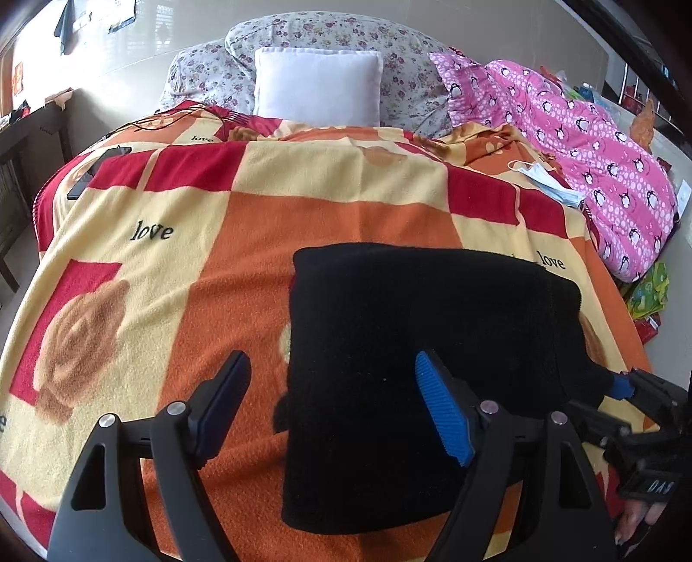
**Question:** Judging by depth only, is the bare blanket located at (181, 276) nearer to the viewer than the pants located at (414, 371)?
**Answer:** No.

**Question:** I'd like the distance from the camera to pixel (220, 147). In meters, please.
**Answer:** About 0.257 meters.

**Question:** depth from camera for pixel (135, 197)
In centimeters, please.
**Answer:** About 23.2 centimeters.

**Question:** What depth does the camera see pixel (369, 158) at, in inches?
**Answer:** About 10.8 inches.

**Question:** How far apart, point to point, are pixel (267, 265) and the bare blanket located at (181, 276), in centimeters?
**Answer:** About 7.2 centimeters.

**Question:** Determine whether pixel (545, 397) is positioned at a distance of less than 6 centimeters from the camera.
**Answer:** No.

